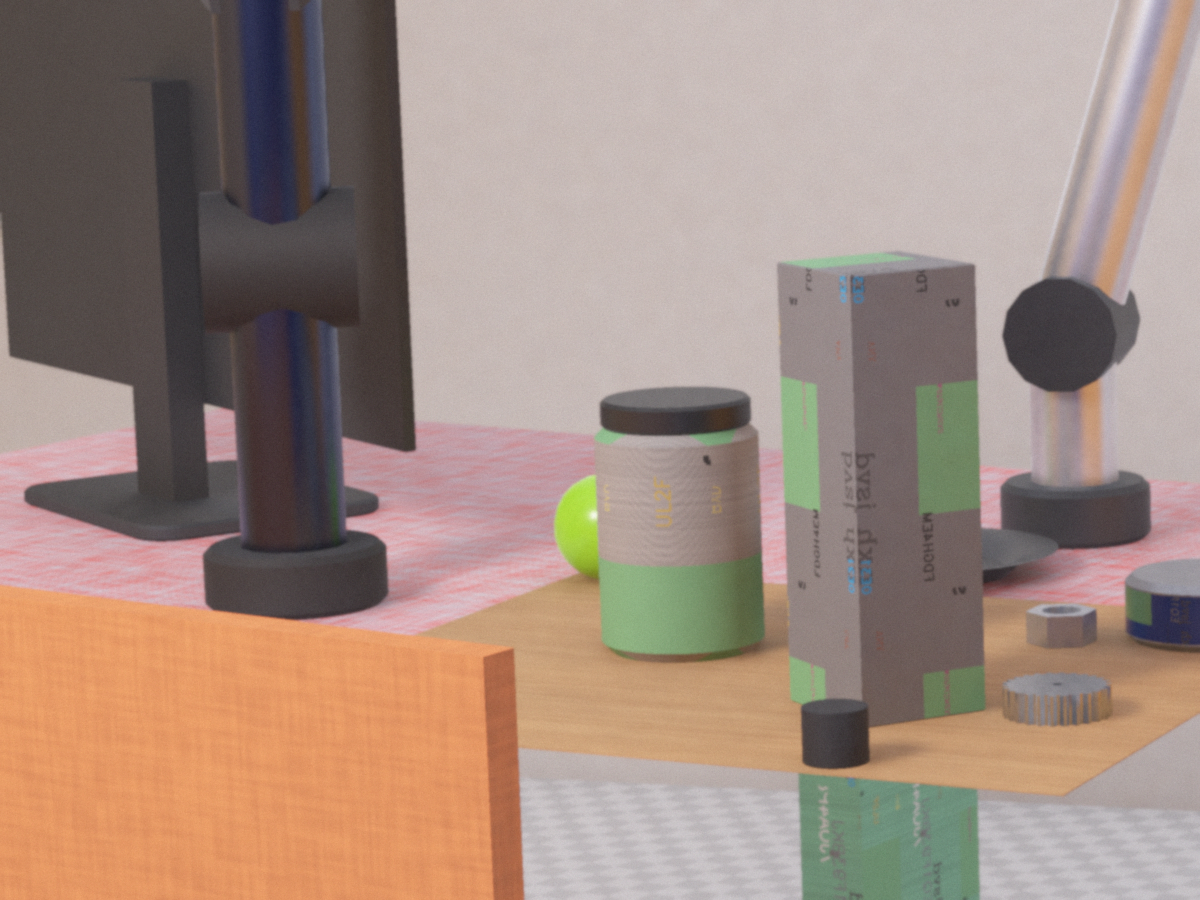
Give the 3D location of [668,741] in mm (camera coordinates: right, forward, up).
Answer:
(33, 1922, -139)

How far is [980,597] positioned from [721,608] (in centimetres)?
18.6

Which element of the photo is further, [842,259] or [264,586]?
[264,586]

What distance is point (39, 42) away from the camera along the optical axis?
276.3cm

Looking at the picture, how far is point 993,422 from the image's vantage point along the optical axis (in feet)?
15.819

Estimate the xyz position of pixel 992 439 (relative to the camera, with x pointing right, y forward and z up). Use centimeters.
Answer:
(47.0, 482.5, 1.3)

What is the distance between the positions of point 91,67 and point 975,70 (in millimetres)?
2218

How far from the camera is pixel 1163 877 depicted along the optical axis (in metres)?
4.527

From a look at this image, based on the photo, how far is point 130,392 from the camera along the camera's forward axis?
5.215 metres

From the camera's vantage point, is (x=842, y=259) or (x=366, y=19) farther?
(x=366, y=19)

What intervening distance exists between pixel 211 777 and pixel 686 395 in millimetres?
477

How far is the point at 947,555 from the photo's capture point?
6.362ft

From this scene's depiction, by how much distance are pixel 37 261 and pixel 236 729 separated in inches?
45.43

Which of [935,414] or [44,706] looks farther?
[935,414]

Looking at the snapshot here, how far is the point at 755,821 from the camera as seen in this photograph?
4.845 metres

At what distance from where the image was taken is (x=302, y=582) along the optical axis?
2242 mm

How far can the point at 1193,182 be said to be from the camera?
469.2 centimetres

